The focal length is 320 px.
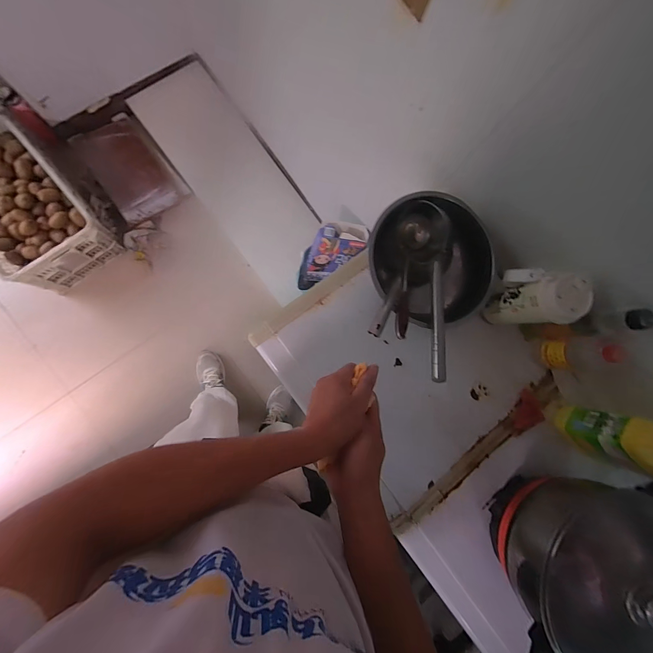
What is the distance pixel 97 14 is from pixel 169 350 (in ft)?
4.460

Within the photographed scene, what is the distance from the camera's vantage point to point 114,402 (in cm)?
148.6

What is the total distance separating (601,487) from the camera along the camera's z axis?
569 millimetres

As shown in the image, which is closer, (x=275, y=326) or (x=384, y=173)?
(x=275, y=326)

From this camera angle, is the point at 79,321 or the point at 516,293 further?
the point at 79,321

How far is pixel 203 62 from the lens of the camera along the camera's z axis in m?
1.435

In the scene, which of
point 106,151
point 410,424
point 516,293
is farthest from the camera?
point 106,151

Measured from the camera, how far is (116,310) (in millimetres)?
1490

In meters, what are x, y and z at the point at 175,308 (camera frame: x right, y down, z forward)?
(-0.748, -0.089, 1.575)

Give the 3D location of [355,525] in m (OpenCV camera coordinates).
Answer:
(0.037, 0.258, 0.412)

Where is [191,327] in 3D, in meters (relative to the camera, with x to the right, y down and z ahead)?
(-0.677, 0.003, 1.595)

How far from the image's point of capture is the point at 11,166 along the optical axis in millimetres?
1244

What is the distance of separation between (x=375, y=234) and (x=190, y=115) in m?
1.399

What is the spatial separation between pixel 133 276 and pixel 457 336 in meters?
1.450

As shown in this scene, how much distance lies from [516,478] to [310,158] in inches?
58.08

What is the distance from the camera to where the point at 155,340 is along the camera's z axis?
61.49 inches

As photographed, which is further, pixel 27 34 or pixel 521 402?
pixel 27 34

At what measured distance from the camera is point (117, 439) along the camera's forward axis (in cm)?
147.6

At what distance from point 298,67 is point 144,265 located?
110.1 centimetres

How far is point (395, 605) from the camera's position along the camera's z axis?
0.368 meters

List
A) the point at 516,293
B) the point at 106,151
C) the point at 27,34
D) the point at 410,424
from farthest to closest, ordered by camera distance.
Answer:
the point at 106,151 → the point at 27,34 → the point at 410,424 → the point at 516,293

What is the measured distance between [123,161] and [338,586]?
1762 mm

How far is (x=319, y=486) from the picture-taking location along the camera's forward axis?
51.4cm
